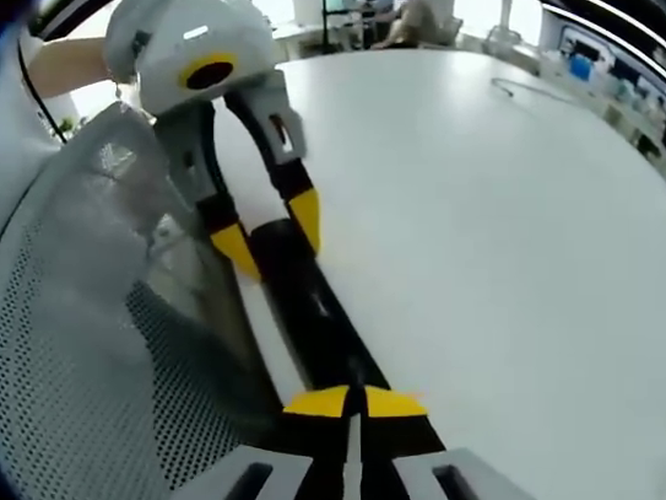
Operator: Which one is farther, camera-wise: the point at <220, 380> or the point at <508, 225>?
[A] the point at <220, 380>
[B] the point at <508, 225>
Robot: [B] the point at <508, 225>
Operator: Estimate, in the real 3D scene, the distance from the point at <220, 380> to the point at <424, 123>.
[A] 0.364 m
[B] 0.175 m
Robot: [A] 0.364 m
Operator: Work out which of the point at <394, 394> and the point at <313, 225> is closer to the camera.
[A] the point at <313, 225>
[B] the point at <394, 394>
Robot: [B] the point at <394, 394>
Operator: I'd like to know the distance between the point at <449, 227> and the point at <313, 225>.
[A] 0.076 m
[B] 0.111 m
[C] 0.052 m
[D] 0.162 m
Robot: [B] 0.111 m
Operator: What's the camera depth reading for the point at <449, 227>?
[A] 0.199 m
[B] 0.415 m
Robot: [A] 0.199 m
